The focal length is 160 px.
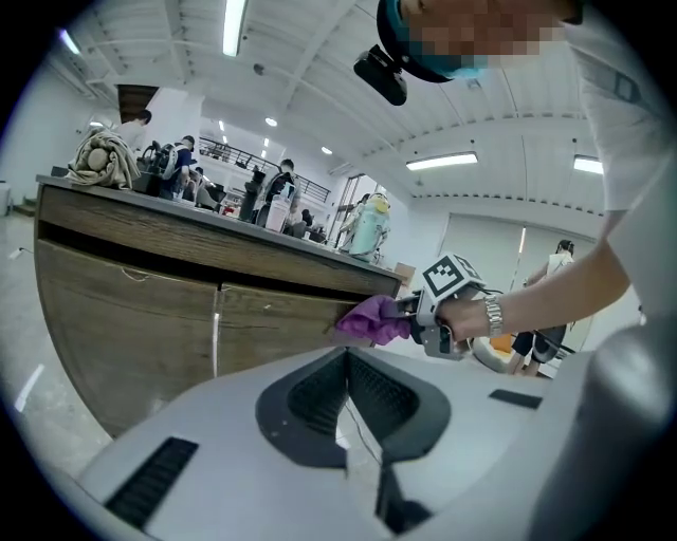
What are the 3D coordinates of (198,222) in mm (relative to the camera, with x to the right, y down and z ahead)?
(-178, -58, 157)

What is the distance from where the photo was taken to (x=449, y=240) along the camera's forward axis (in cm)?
325.9

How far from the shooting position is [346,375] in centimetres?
9.9

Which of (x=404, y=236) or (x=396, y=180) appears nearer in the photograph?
(x=396, y=180)

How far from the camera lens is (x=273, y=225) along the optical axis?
570mm

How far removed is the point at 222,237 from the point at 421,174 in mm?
3837

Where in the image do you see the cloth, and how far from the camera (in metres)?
(370,316), 0.321 metres

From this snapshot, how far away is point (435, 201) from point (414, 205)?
602 mm

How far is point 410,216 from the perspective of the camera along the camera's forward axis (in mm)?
4045

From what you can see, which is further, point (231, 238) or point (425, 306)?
point (425, 306)

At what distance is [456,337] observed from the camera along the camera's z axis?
211 mm

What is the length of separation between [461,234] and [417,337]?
3.89 m

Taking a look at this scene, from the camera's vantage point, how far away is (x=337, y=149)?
8.931ft

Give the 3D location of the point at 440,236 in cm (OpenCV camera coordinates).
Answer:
(235.5, -77.5, 337.7)

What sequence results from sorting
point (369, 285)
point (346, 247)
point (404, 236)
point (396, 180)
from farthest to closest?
point (404, 236) → point (396, 180) → point (346, 247) → point (369, 285)

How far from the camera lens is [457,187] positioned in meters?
2.74

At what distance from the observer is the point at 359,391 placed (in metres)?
0.09

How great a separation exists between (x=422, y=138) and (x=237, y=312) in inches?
118.10
